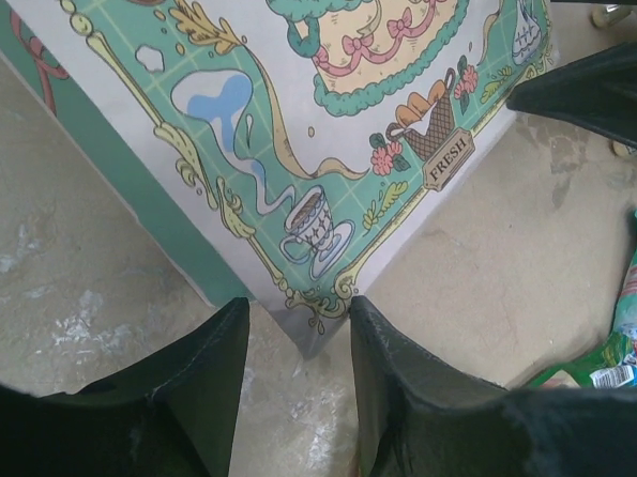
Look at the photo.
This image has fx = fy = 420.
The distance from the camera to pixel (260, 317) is 22.7 centimeters.
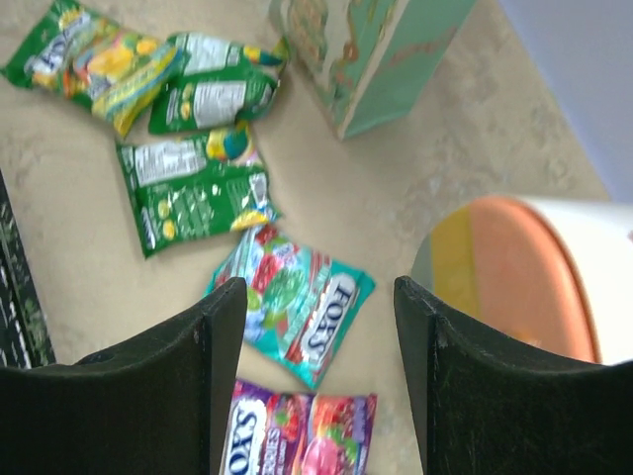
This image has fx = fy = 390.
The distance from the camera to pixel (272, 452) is 35.8 centimeters.
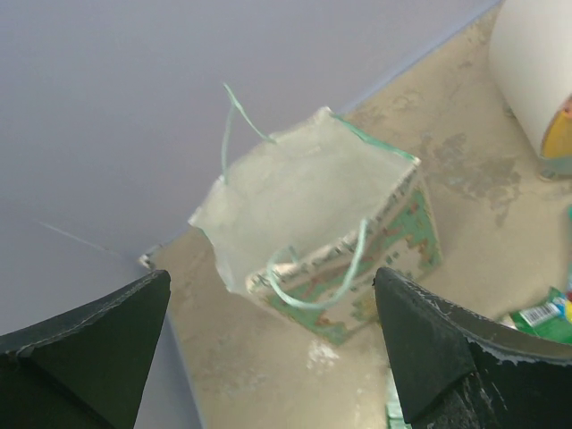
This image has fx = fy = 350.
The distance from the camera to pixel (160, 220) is 68.4 centimeters.
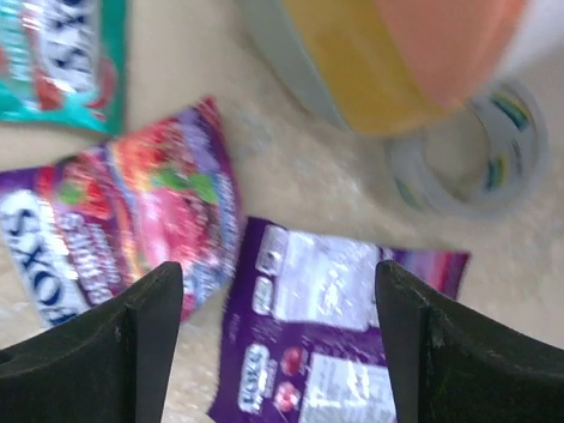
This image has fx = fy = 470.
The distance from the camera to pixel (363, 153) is 32.8 centimeters.
